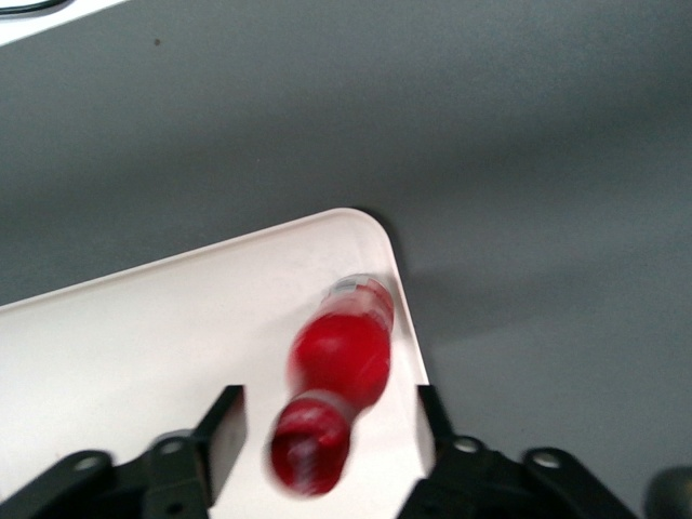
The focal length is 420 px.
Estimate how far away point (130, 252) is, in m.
0.313
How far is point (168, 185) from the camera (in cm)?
30.7
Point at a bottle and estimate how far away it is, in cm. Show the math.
Location: (337, 372)
Opposite edges: (288, 375), (380, 394)
Span in pixels = sqrt((380 - 288)^2 + (394 - 375)^2) = 94 px
Physical span ≈ 4.3 cm
Depth = focal length * physical span / span in pixels = 420 * 4.3 / 94 = 19.2 cm
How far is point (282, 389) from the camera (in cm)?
31.7
